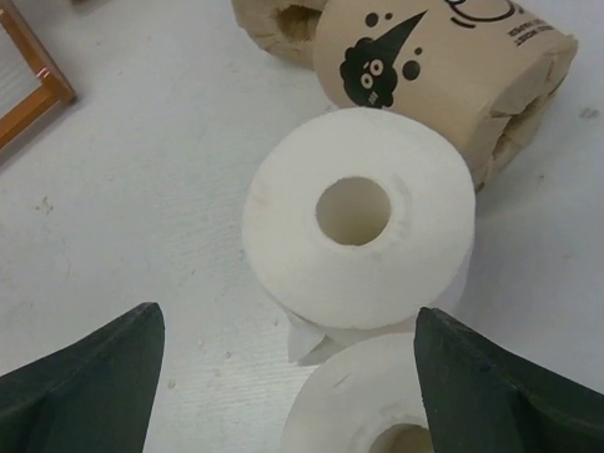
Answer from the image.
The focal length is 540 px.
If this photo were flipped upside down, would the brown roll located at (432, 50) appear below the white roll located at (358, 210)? Yes.
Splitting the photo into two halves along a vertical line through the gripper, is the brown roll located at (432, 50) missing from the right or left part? Left.
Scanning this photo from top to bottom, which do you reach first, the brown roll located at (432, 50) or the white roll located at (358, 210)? The brown roll.
